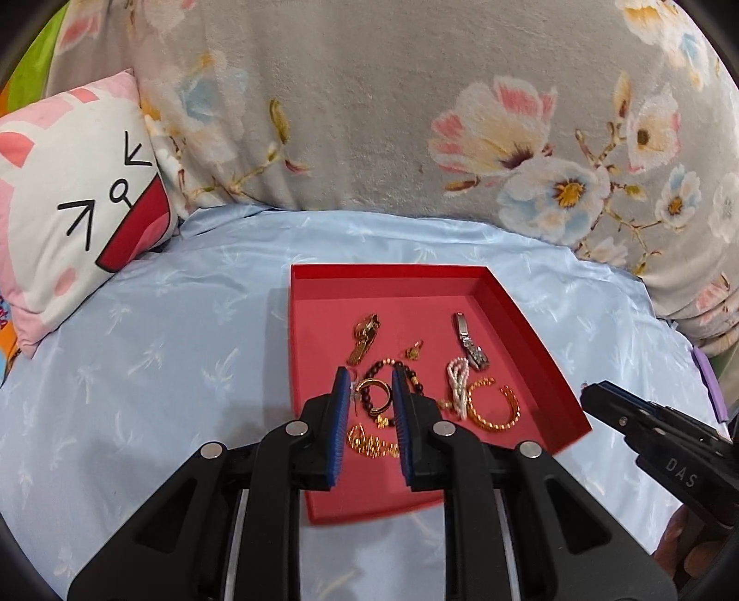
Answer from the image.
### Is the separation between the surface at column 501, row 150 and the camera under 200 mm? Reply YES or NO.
NO

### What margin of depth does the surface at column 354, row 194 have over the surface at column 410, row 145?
70 mm

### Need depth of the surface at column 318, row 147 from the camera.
366 mm

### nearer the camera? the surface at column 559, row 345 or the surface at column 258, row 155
The surface at column 559, row 345

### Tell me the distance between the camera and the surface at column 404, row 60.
261 mm

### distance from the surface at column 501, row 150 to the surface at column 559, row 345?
290 mm

